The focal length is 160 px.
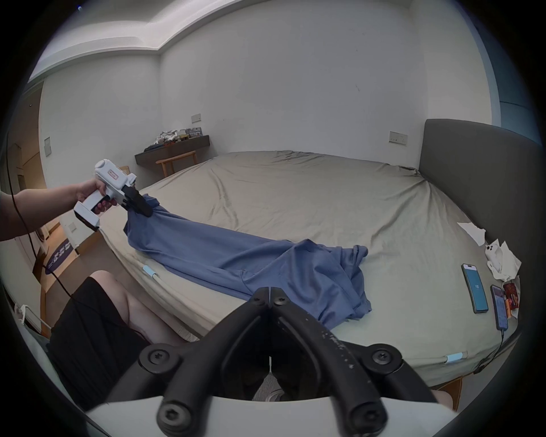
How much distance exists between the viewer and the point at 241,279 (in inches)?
11.43

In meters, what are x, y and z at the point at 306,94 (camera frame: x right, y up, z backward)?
(0.296, 1.099, -1.130)

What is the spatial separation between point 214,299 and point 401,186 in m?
0.997

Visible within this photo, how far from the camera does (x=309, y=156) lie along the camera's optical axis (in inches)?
49.61

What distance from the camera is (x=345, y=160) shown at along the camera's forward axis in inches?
46.84

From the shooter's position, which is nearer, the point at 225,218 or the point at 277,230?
the point at 277,230

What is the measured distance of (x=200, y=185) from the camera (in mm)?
817

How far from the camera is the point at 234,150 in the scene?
1.698 meters

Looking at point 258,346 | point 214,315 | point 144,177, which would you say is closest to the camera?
point 258,346

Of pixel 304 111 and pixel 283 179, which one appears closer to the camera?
pixel 283 179

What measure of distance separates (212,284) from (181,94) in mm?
2398

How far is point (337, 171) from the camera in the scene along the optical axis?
913 mm

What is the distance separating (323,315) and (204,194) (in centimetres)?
67.9

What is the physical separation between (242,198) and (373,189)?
1.954 ft

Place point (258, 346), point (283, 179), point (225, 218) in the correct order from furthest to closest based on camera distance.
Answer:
point (283, 179) > point (225, 218) > point (258, 346)

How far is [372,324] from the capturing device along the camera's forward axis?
0.203 m

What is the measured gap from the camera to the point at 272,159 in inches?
46.96

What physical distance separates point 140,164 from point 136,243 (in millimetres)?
2060

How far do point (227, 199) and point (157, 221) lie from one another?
30.4 centimetres

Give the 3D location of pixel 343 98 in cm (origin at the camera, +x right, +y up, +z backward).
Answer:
(60.1, 102.4, -103.4)

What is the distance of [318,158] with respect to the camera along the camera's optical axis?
122.9 cm

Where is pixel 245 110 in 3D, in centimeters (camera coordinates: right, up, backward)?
(-28.5, 111.3, -139.9)

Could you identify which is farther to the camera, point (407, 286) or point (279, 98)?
point (279, 98)
